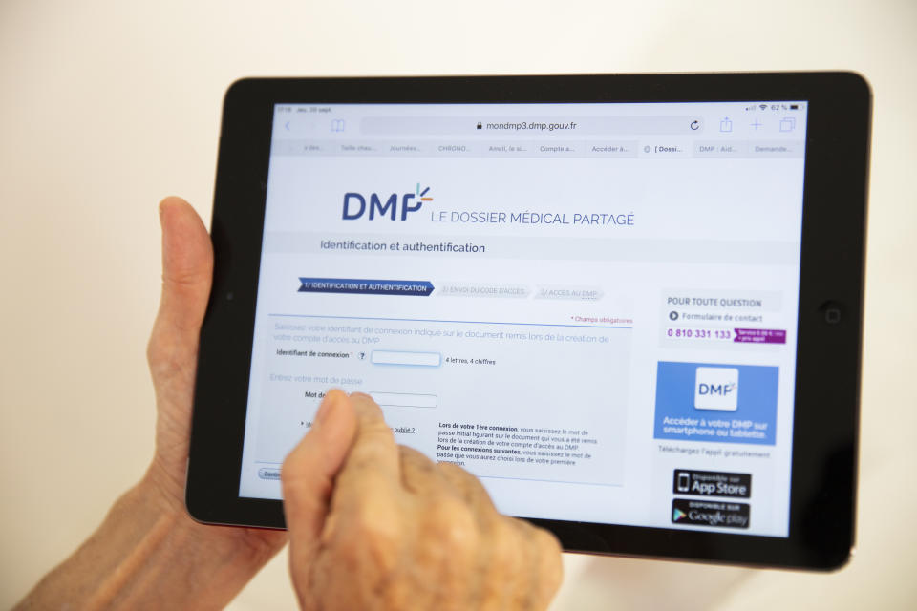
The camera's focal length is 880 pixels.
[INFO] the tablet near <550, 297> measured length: 9.4 inches.
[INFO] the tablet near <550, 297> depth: 12.8 inches.
